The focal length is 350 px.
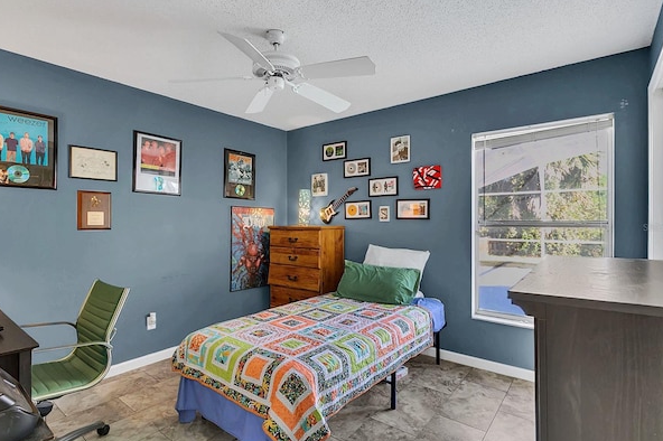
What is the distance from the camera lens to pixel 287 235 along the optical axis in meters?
4.00

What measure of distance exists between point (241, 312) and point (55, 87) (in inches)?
110

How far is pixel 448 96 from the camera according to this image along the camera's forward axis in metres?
3.45

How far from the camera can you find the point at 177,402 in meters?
2.22

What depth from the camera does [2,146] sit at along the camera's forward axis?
8.11 feet

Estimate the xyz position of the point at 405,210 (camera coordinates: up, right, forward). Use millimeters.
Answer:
(99, 792, 3705)

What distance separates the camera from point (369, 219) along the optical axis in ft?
13.1

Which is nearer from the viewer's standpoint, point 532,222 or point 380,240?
point 532,222

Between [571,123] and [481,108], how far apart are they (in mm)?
736

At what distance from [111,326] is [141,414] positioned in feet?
2.74

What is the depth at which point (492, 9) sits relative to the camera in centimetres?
206

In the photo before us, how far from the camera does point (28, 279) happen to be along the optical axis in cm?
259

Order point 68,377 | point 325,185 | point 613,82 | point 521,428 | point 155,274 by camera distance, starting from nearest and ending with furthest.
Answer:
point 68,377 < point 521,428 < point 613,82 < point 155,274 < point 325,185

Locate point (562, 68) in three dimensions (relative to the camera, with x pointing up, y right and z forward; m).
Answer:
(1.23, 1.88, 2.87)

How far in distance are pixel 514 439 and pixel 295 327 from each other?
1.55 metres

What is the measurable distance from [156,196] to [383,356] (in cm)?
257

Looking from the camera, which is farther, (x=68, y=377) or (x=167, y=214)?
(x=167, y=214)

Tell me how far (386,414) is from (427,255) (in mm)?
1561

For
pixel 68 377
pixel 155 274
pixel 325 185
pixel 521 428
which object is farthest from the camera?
pixel 325 185

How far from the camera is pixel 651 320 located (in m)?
0.58

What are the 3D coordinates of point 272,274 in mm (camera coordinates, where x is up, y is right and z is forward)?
(-644, -698, 4057)

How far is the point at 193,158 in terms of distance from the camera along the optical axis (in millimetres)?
3647

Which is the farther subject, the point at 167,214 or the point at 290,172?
the point at 290,172
